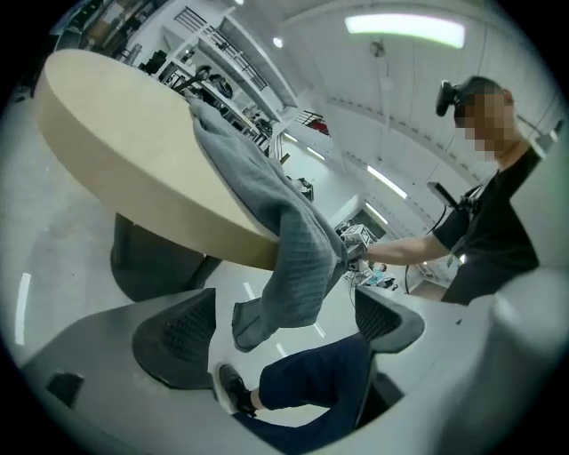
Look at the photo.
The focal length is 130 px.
Query: need distance the spot at pixel x=370, y=194 to the spot at pixel x=359, y=183
Report lengths in m.
Result: around 0.77m
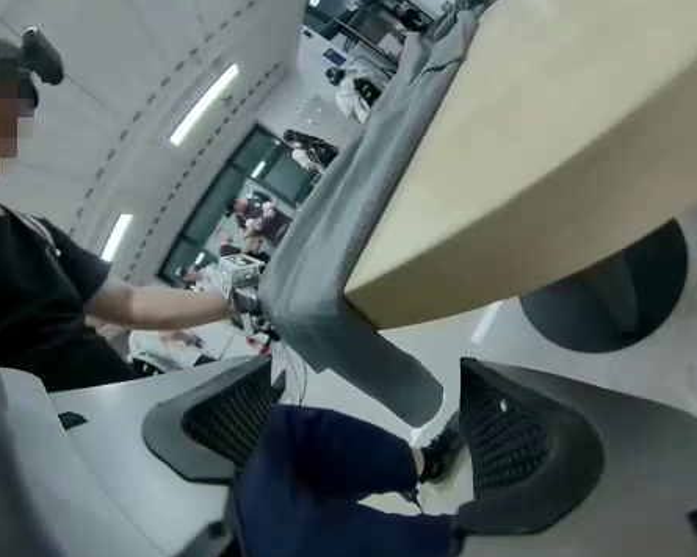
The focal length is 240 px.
Query: need distance the spot at pixel x=256, y=324 to the spot at pixel x=306, y=122
Report lengths in m.
Result: around 4.02m
